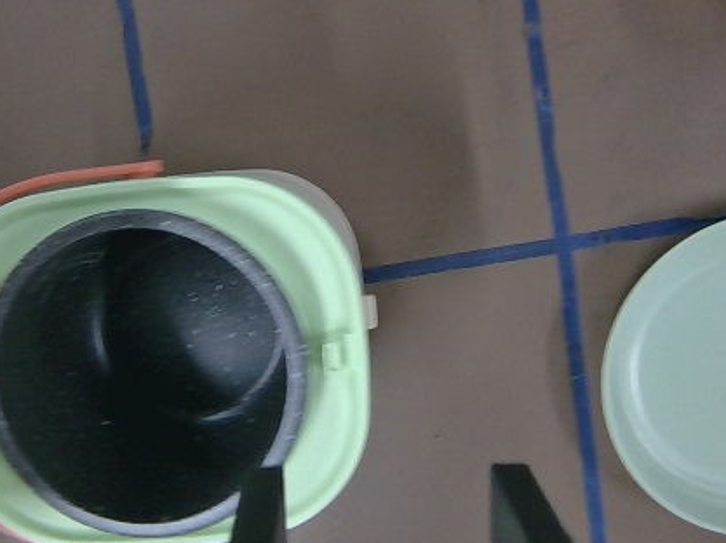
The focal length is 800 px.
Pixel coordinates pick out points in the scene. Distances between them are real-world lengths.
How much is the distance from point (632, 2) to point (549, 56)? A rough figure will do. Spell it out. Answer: six centimetres
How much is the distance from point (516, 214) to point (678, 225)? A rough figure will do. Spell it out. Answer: ten centimetres
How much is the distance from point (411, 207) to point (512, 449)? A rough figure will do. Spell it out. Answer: seventeen centimetres
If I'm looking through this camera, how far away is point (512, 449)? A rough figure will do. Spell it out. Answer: fifty-three centimetres
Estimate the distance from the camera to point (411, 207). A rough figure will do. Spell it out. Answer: fifty centimetres
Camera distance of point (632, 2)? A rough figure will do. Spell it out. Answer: forty-eight centimetres
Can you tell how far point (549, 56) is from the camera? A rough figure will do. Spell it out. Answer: forty-eight centimetres
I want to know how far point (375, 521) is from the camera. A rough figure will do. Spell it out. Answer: fifty-four centimetres
